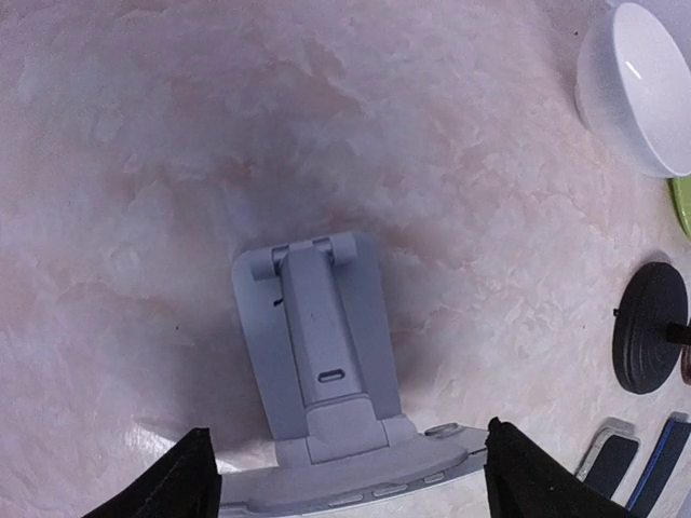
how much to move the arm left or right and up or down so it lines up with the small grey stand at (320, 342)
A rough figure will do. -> Left 10 mm, up 3 mm
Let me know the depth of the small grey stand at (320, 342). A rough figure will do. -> 131 mm
